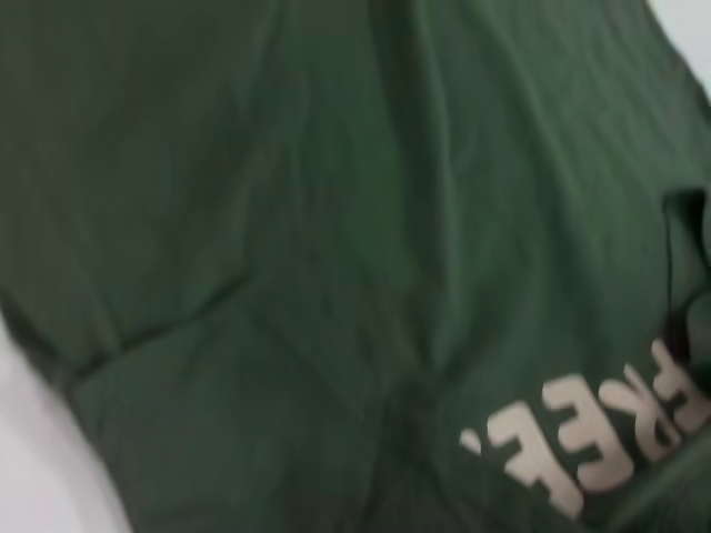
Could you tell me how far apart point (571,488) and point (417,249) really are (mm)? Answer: 130
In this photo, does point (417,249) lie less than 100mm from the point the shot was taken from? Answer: no
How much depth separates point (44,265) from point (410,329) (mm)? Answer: 56
